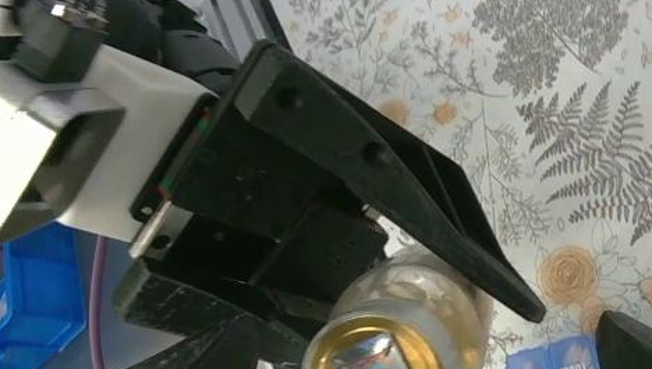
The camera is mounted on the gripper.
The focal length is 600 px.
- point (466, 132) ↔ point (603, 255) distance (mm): 152
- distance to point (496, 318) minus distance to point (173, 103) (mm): 194
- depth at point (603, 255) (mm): 363
